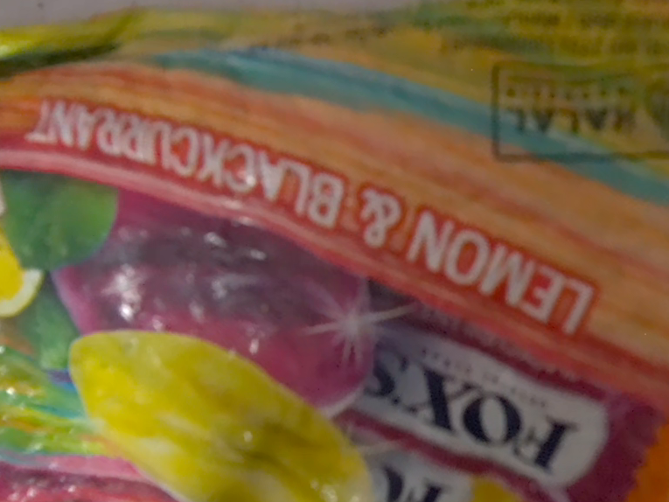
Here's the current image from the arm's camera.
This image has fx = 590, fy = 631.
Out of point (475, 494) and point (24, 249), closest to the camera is point (475, 494).
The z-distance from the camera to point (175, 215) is 7.3 cm.
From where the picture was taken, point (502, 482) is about 6.3 cm away.
